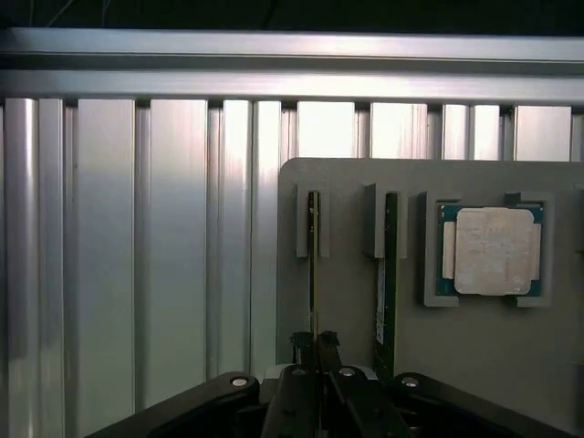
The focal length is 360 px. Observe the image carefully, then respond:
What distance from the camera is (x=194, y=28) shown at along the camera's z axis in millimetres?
195

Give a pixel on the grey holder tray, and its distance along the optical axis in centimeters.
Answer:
(347, 302), 19.0 centimeters

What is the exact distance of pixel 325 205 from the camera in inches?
6.60

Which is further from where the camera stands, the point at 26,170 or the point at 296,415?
the point at 26,170

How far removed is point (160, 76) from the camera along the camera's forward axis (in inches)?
7.69

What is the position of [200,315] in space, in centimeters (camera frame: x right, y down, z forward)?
(-5.0, 5.0, 19.7)

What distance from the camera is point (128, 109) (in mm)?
195

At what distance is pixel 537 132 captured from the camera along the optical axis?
195mm

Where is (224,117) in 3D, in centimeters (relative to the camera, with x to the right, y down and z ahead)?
(-3.7, -5.8, 19.7)

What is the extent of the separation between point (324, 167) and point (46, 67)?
0.538 ft

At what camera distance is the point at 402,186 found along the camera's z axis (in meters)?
0.189

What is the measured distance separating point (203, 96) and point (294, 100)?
5.0 cm

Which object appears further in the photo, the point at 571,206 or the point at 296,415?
the point at 571,206

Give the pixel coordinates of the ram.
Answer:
(315, 265)

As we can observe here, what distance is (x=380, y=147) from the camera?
0.195m

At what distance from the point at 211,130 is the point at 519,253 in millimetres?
172

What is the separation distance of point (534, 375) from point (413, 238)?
10.0 centimetres

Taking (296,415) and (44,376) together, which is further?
(44,376)

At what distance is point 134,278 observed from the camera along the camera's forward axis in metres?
0.197

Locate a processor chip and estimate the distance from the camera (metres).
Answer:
(493, 251), 0.176 metres
